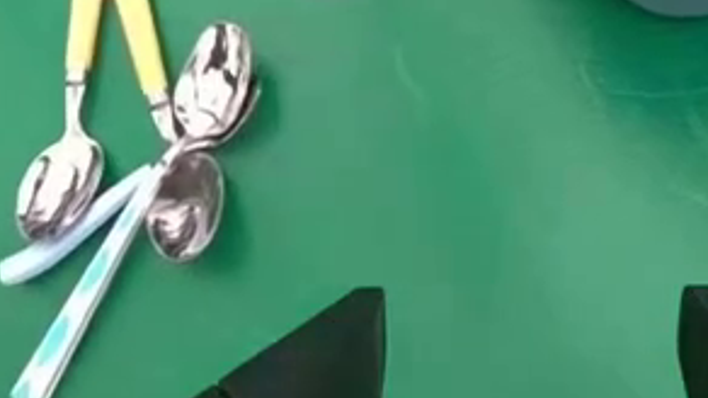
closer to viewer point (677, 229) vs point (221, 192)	Point (677, 229).
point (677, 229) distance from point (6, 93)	0.354 metres.
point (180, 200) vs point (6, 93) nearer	Point (180, 200).
